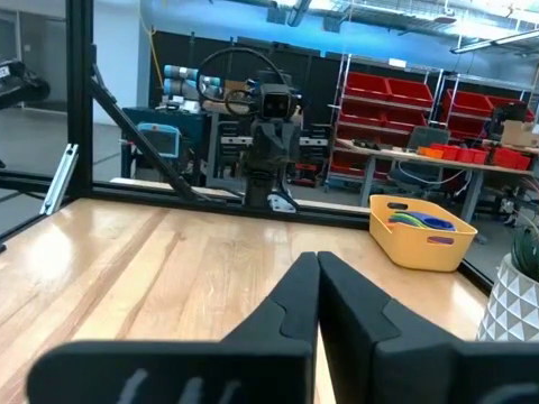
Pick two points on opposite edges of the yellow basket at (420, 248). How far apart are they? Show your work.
Physical span ~ 18.3 cm
Edges: (370, 227), (471, 242)
Span in the image = sqrt((471 - 370)**2 + (242 - 227)**2) = 102 px
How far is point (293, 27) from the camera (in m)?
4.636
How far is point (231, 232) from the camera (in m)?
0.662
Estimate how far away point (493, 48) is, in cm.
477.5
